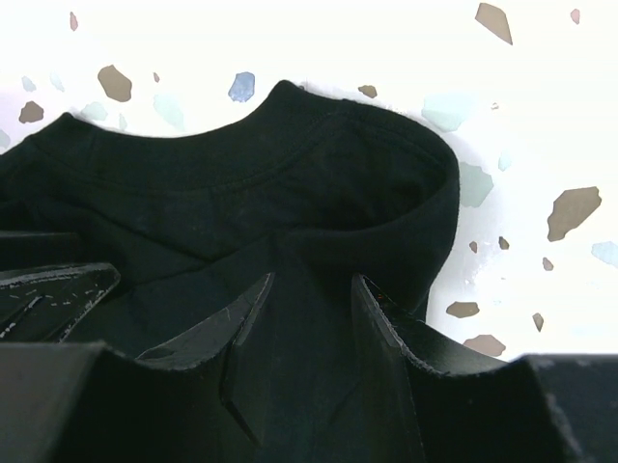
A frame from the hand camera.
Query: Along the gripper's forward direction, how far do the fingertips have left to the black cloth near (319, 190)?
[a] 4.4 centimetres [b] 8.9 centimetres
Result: a
